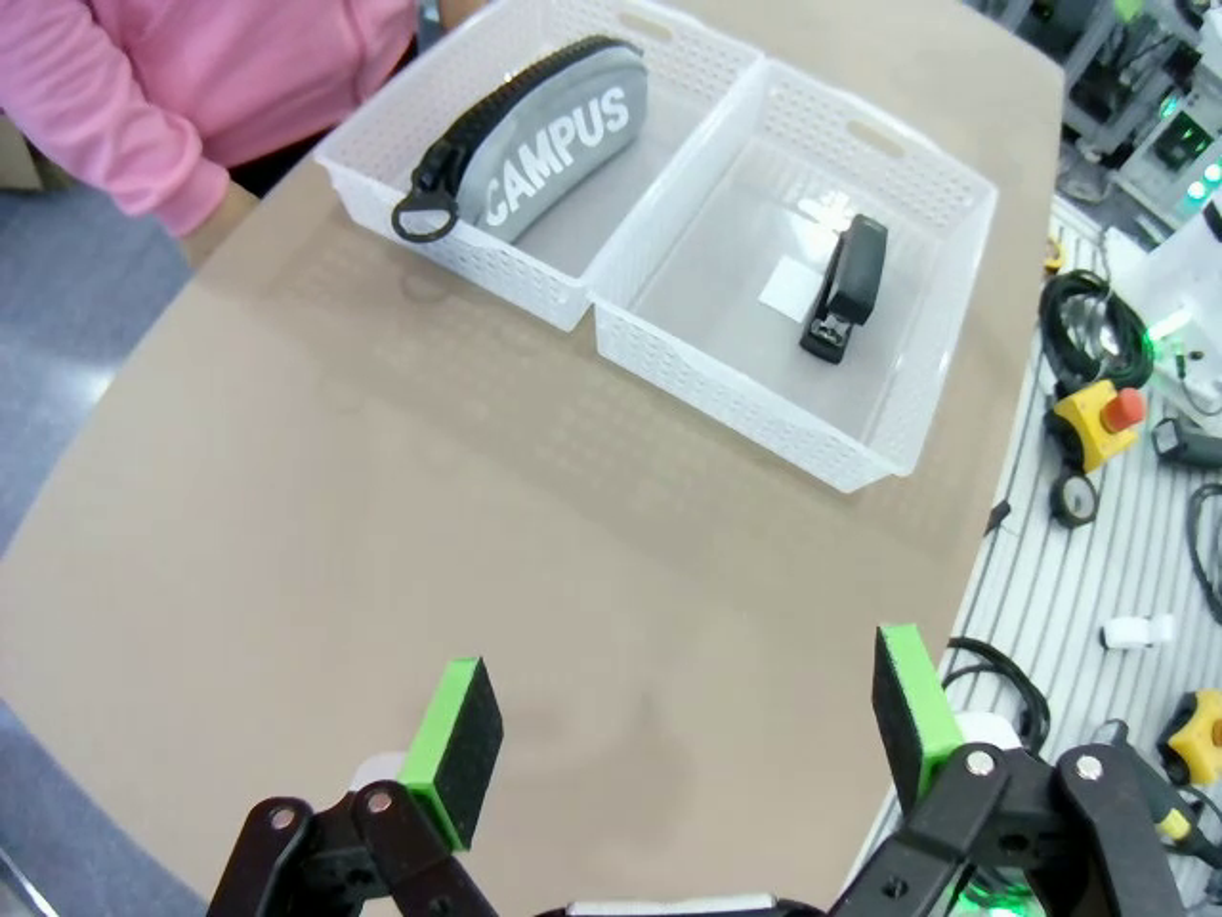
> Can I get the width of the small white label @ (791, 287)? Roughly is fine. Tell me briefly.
About 4 centimetres, judging by the image.
